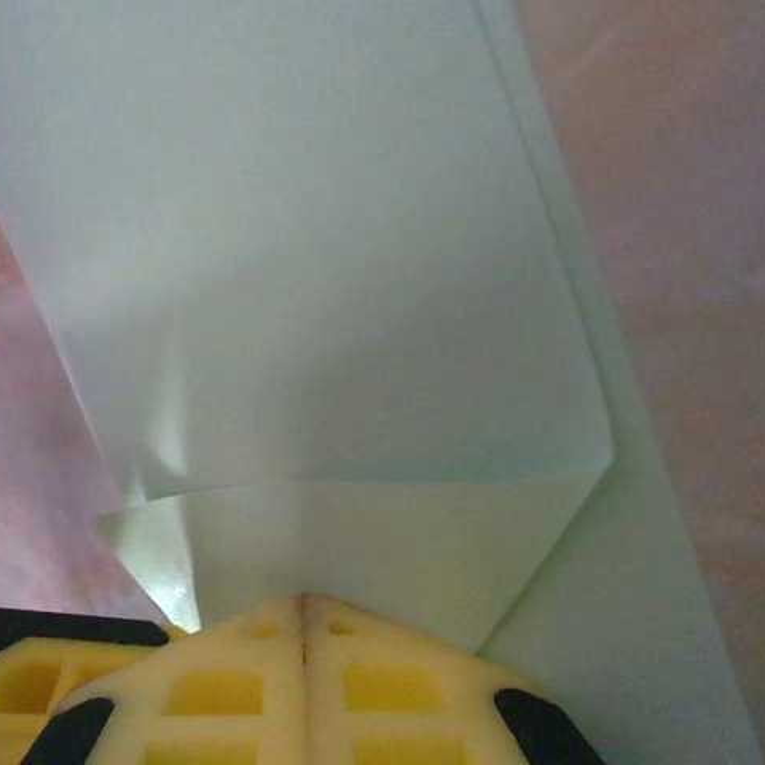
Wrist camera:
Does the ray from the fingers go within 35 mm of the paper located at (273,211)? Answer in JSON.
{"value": false}
